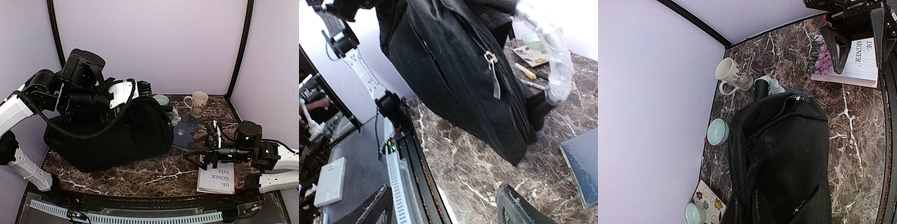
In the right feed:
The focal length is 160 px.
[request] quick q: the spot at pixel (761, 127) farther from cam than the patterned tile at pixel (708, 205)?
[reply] No
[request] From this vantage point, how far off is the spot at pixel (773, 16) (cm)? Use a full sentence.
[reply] The scene depth at the spot at pixel (773, 16) is 67.3cm.
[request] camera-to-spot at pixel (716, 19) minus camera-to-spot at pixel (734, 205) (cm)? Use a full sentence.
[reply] With the spot at pixel (734, 205) set to zero depth, the spot at pixel (716, 19) sits at 67.8cm.
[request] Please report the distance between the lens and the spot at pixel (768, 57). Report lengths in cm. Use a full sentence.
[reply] The spot at pixel (768, 57) sits 64.2cm from the camera.
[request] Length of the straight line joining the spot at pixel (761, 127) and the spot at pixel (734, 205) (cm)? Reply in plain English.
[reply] Straight-line distance, the spot at pixel (761, 127) to the spot at pixel (734, 205): 7.1cm.
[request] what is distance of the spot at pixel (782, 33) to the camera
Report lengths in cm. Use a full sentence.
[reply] Relative to the camera, the spot at pixel (782, 33) sits at a depth of 62.9cm.
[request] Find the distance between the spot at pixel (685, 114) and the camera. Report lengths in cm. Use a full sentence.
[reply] Along the camera's viewing axis, the spot at pixel (685, 114) is 70.6cm out.
